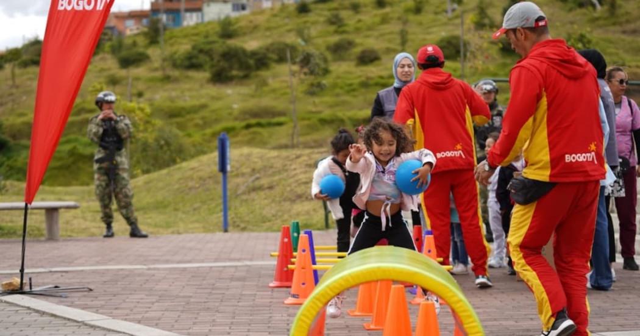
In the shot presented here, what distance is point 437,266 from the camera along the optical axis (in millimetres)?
5582

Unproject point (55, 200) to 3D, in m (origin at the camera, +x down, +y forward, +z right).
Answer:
(0.87, 26.97, -7.14)

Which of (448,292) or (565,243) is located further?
(565,243)

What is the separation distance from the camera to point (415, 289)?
29.0 ft

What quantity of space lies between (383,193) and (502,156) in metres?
1.64

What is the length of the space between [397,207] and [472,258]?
1.54 m

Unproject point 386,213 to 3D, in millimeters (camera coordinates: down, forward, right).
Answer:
(364, 7965, 527)

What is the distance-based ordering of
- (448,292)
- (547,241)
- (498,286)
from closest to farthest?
(448,292) < (547,241) < (498,286)

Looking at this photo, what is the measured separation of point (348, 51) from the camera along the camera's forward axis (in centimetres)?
7650

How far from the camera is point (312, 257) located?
9055 mm

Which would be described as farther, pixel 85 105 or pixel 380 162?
pixel 85 105

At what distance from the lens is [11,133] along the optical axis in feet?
206

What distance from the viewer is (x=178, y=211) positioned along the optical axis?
24391mm

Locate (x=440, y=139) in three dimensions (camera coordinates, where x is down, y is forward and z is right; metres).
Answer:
(-0.26, 9.23, 1.11)

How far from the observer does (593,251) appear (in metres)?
9.05

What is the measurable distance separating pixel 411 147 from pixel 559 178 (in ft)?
6.28

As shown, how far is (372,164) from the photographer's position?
25.9 feet

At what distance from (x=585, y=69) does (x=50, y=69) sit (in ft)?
16.0

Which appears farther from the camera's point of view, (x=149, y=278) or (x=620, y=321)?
(x=149, y=278)

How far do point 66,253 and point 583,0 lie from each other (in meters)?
47.5

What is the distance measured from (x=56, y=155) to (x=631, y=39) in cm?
2827

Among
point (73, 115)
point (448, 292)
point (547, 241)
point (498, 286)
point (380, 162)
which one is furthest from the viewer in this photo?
point (73, 115)

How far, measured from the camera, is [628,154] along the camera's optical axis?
1022 centimetres
